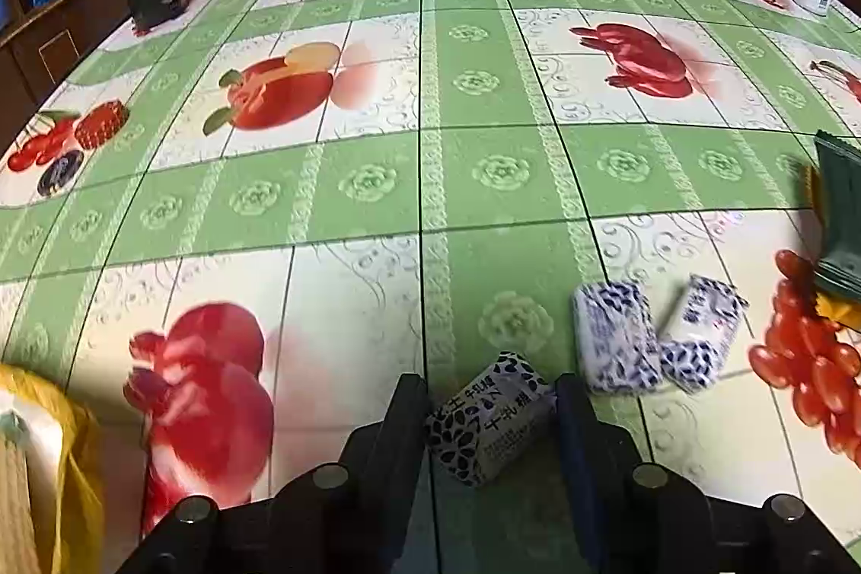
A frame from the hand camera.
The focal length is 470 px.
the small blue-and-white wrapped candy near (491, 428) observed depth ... 11 cm
